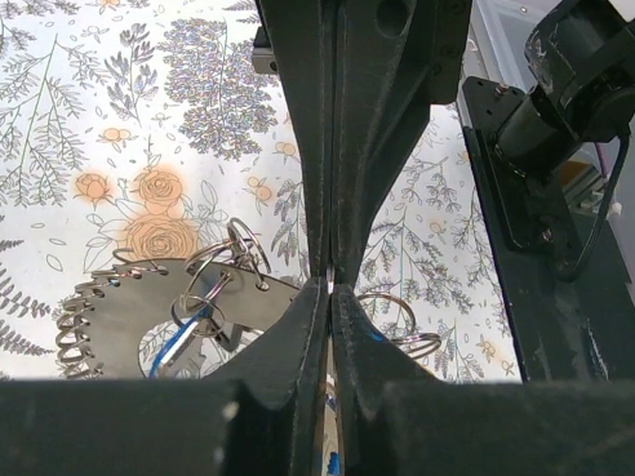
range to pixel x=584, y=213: 43.6 centimeters.
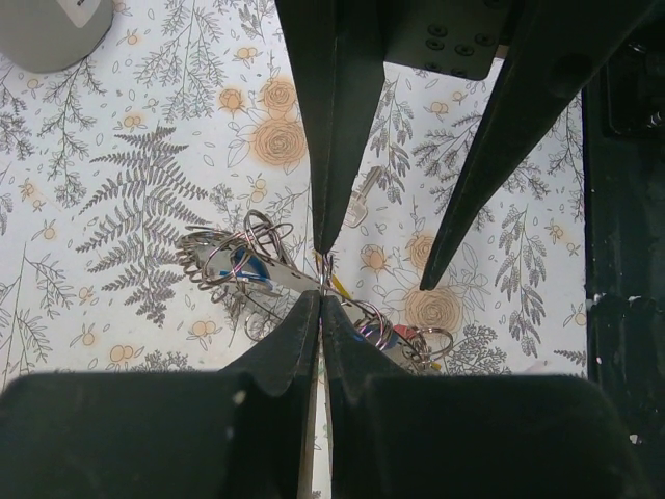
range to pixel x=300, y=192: 30.9 centimeters.
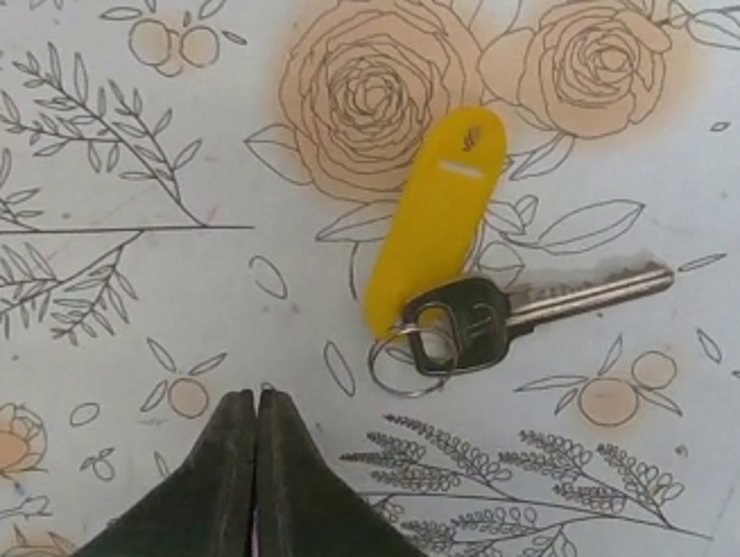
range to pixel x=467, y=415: 19.2 centimeters.
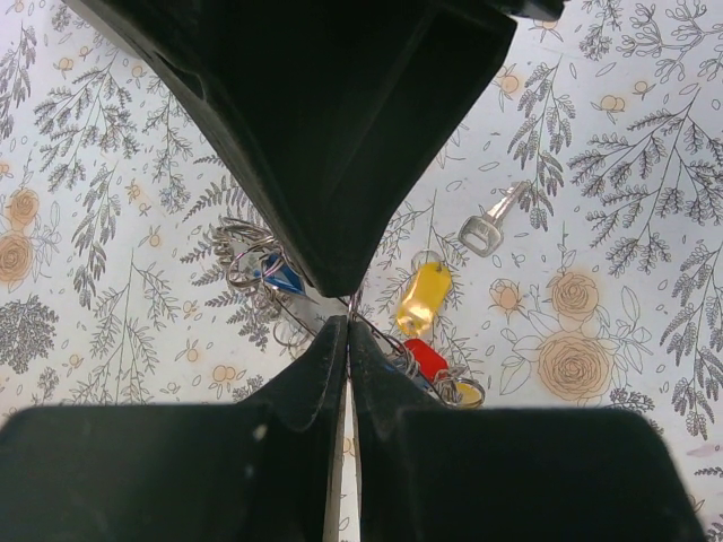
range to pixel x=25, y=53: 36.2 centimeters.
